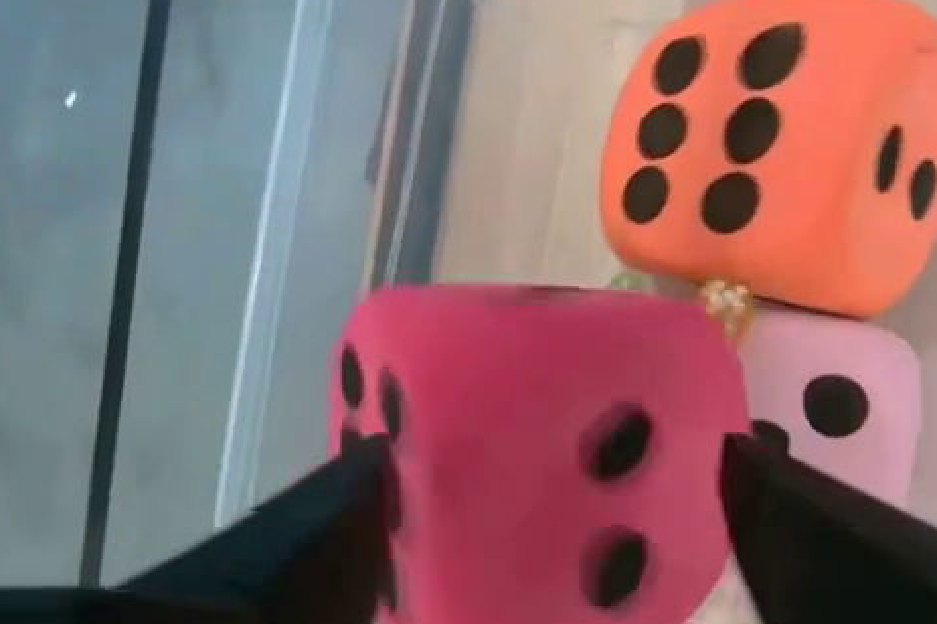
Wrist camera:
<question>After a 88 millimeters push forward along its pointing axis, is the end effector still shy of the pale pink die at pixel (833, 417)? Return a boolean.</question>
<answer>false</answer>
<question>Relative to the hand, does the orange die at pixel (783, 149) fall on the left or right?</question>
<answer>right</answer>
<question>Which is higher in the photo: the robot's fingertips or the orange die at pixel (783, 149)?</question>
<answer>the orange die at pixel (783, 149)</answer>
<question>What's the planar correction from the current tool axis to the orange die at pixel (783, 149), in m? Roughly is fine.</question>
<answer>right by 0.07 meters / up by 0.05 meters</answer>
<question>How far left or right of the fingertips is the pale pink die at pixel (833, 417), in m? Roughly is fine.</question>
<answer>right by 0.08 meters</answer>
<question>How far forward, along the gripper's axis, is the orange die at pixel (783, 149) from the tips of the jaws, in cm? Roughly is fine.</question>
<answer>~8 centimeters</answer>
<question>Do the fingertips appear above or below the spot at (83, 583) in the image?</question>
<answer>above</answer>
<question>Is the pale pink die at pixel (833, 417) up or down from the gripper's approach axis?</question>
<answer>down</answer>
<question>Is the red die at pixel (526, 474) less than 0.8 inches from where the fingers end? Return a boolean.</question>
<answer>true</answer>
